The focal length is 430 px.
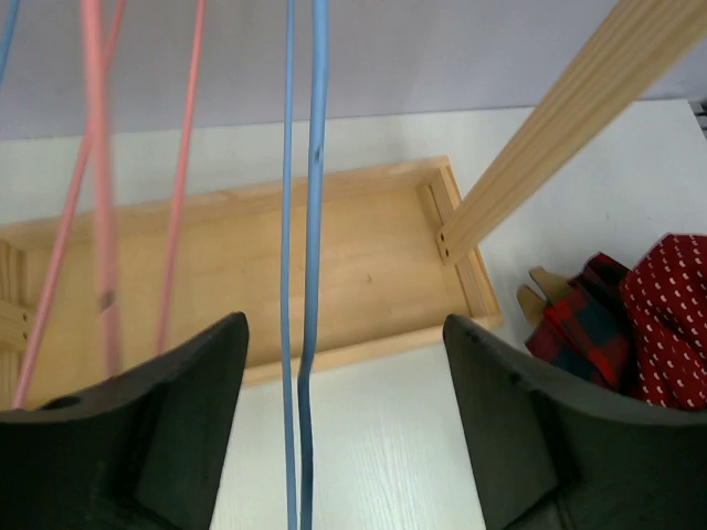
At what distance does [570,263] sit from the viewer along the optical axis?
1.987 feet

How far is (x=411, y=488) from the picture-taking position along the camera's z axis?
19.18 inches

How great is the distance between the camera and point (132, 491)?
7.1 cm

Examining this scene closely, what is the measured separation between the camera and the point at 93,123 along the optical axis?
549 mm

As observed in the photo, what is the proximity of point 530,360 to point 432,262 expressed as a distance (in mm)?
484

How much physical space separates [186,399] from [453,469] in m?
0.478

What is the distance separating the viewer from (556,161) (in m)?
0.328

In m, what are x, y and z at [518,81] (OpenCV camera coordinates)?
(0.242, -0.279, 0.633)

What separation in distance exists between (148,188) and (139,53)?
0.561 ft

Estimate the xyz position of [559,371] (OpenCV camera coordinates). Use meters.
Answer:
(0.045, 0.022, 0.094)

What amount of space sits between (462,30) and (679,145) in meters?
0.448

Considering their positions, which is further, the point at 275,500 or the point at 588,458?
the point at 275,500

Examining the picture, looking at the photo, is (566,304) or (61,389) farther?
(61,389)

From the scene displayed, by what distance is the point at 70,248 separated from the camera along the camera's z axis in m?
0.537

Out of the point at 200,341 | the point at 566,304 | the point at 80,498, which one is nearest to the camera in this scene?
the point at 80,498

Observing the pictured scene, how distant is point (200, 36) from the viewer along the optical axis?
1.519ft

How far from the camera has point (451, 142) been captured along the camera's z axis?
0.656 meters

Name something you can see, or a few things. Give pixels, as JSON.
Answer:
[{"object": "blue hanger", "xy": [315, 221]}]
